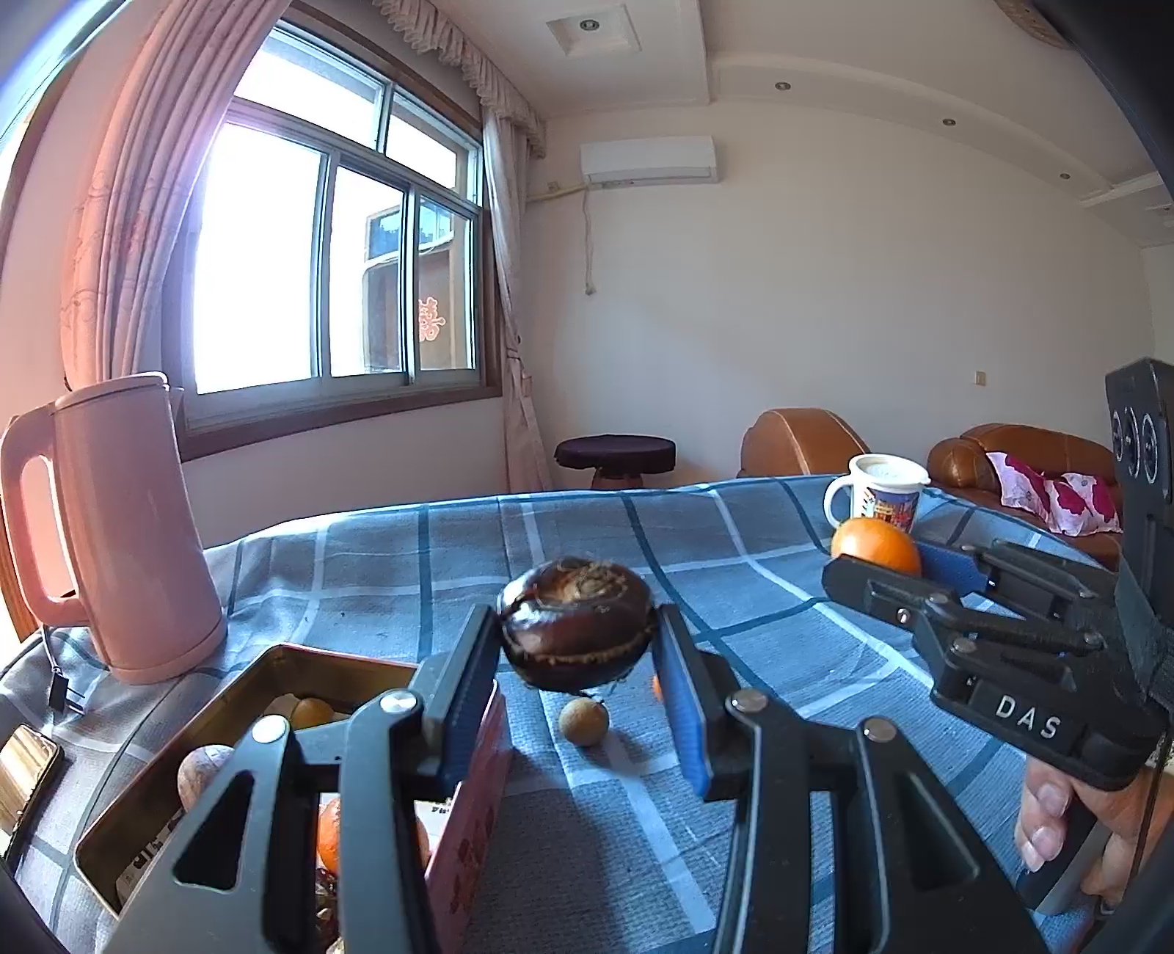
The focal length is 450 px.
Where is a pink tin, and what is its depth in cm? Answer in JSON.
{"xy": [470, 823], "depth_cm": 13.3}
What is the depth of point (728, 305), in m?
2.205
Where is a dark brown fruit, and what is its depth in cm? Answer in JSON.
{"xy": [577, 624], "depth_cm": 10.3}
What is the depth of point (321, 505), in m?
1.242
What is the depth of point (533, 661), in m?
0.101
